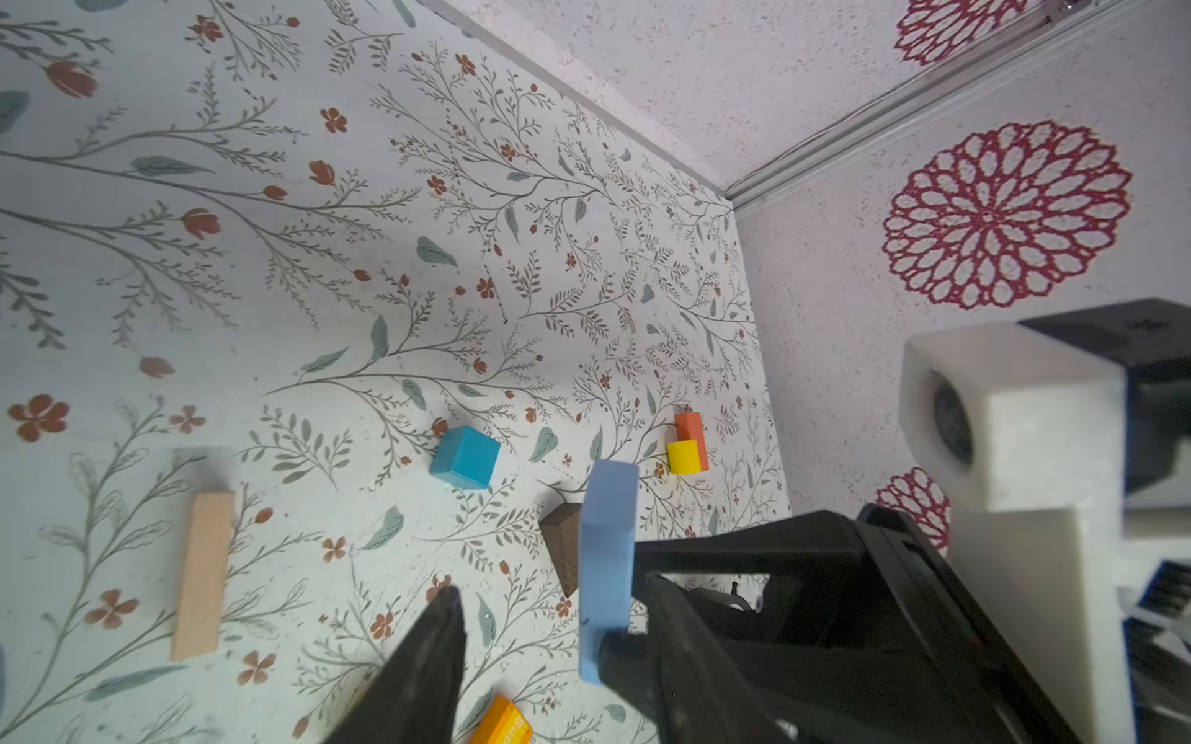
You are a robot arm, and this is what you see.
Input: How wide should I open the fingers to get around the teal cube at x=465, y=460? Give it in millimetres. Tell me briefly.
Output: My estimate is 38 millimeters.
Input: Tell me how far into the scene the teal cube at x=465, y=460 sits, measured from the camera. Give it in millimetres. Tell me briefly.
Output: About 258 millimeters.
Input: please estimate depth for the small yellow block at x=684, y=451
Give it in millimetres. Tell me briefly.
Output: The camera is 429 millimeters from the small yellow block at x=684, y=451.
